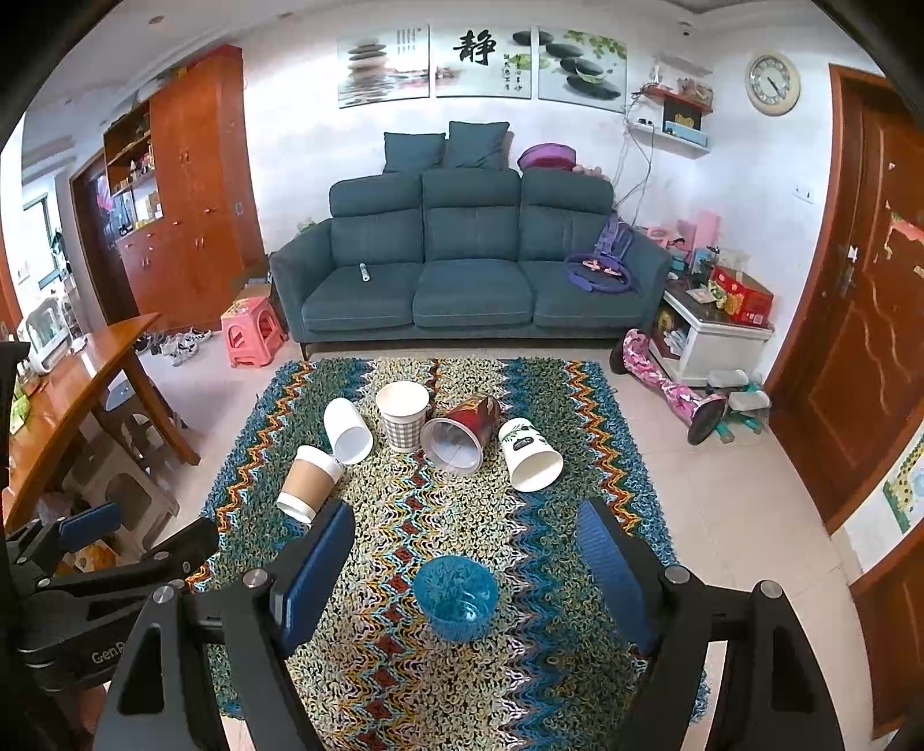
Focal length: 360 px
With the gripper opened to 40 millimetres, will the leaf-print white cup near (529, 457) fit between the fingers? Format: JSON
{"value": false}
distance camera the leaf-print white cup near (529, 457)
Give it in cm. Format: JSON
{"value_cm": 42.1}
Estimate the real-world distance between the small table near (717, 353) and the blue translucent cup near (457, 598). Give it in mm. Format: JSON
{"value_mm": 1771}
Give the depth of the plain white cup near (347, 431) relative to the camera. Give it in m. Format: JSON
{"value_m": 0.457}
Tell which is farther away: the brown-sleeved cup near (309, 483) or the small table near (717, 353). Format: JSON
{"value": "small table"}
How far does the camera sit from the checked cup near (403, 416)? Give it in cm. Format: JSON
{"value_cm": 45.1}
